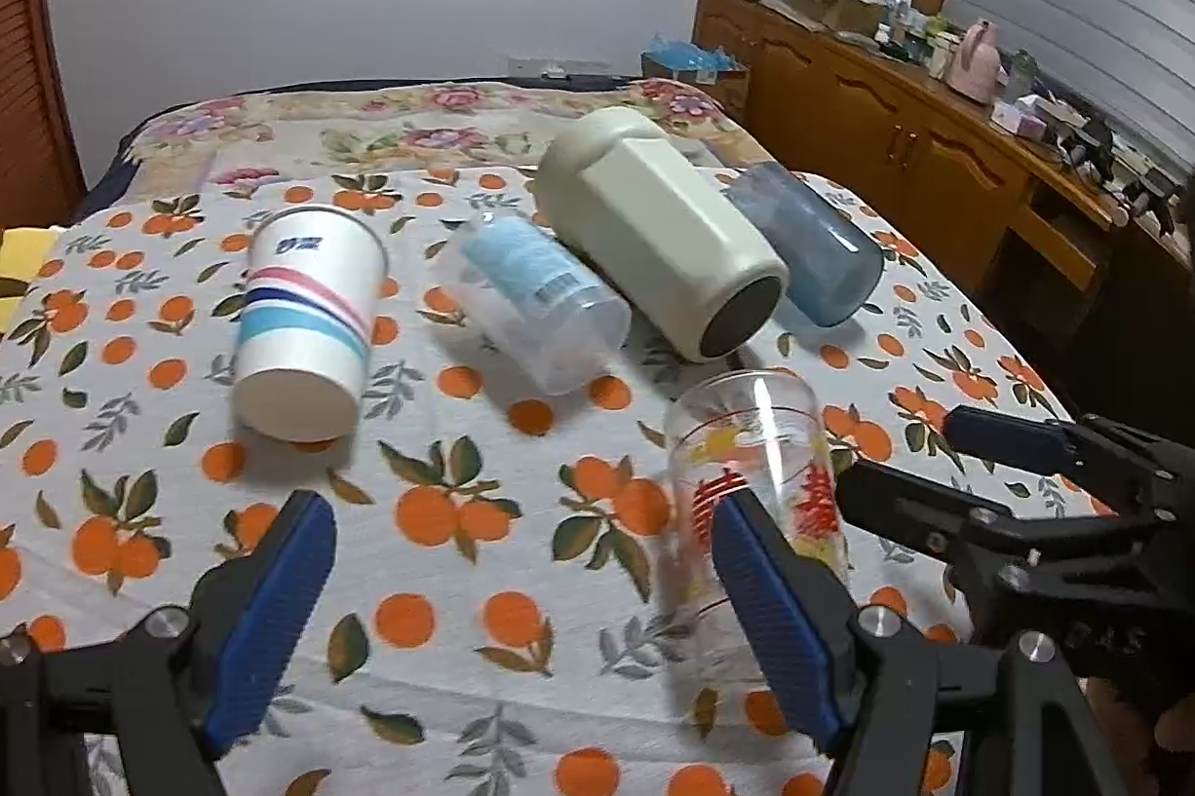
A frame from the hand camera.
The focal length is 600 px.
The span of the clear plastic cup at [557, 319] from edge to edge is 52 millimeters.
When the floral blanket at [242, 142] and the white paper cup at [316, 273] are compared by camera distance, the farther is the floral blanket.
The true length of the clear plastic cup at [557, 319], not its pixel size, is 96 millimeters.
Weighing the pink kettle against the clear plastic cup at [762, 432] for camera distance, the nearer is the clear plastic cup.
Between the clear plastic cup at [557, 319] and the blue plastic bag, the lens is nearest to the clear plastic cup.
